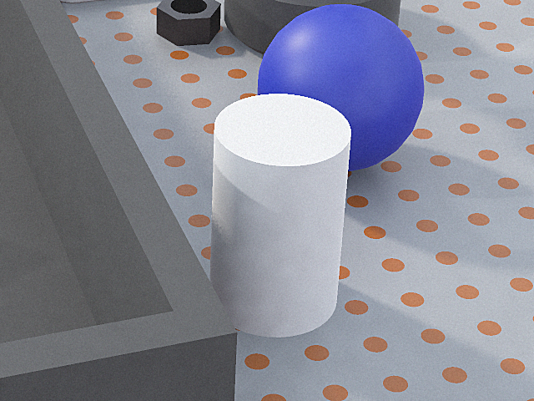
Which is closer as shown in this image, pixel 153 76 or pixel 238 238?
pixel 238 238

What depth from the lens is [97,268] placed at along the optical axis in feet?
1.753

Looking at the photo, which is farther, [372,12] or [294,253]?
[372,12]

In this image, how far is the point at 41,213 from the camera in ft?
1.982

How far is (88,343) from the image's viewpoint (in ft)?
1.410

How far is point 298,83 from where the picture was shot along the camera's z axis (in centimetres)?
60.4

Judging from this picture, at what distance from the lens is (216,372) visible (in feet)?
1.450

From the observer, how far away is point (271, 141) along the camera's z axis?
526 millimetres

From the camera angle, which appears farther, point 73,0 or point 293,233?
point 73,0

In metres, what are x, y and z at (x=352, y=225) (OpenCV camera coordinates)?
(0.033, 0.009, 0.612)

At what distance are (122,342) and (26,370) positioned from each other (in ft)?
0.090

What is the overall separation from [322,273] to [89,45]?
0.220m

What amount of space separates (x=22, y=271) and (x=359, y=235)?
127mm

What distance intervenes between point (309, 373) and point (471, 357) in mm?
57

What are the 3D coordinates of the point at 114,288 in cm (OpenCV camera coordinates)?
(-4.9, 2.8, 51.3)

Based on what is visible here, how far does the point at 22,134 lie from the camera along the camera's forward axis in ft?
2.080

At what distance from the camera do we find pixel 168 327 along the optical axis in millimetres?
437
